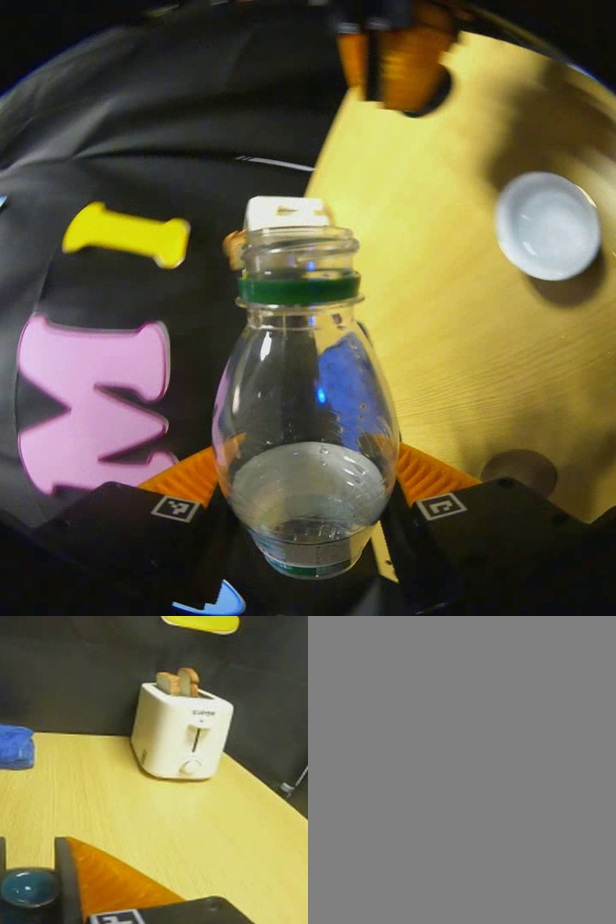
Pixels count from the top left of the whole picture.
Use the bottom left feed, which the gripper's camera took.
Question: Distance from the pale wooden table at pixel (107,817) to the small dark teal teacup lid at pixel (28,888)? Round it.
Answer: Going straight from the small dark teal teacup lid at pixel (28,888) to the pale wooden table at pixel (107,817) covers 33 cm.

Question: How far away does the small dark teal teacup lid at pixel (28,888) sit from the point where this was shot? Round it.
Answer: The camera sees the small dark teal teacup lid at pixel (28,888) at a depth of 10 cm.

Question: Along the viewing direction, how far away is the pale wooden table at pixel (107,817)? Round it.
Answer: In this image, the depth of the pale wooden table at pixel (107,817) is roughly 43 cm.

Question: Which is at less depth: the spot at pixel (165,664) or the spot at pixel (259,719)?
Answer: Of the spot at pixel (165,664) and the spot at pixel (259,719), the lower depth value goes to the spot at pixel (165,664).

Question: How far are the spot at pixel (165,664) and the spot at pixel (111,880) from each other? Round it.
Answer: The Euclidean distance from the spot at pixel (165,664) to the spot at pixel (111,880) measures 59 cm.

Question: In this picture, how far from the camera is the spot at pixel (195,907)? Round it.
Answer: In camera coordinates, the spot at pixel (195,907) has a depth of 9 cm.

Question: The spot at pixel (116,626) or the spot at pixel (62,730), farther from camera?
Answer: Seen from the camera, of the spot at pixel (116,626) and the spot at pixel (62,730) the further one is the spot at pixel (62,730).

